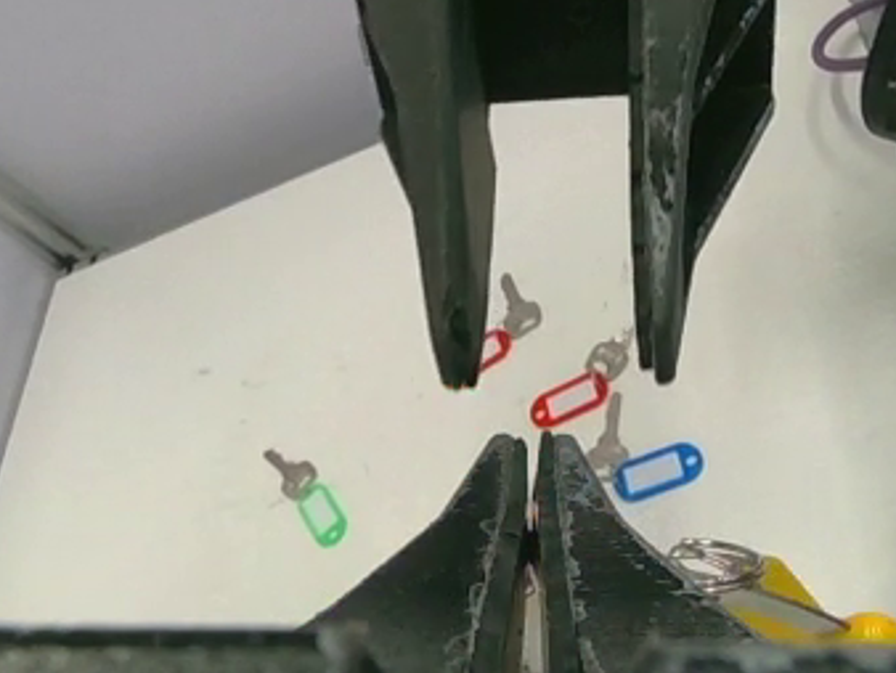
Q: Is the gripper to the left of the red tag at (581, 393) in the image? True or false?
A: True
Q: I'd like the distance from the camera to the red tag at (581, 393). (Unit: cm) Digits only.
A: 58.8
